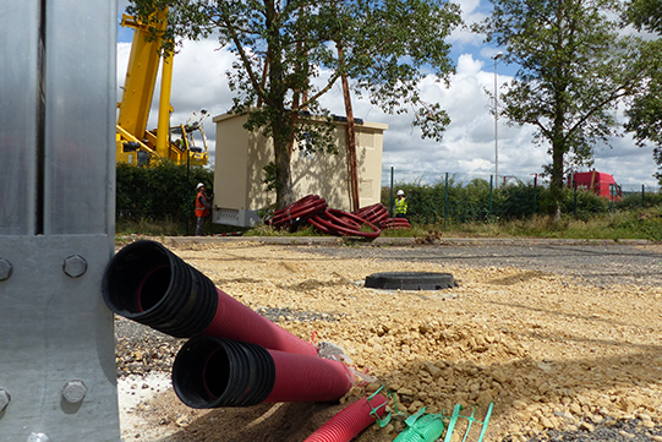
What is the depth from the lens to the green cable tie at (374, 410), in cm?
281.5
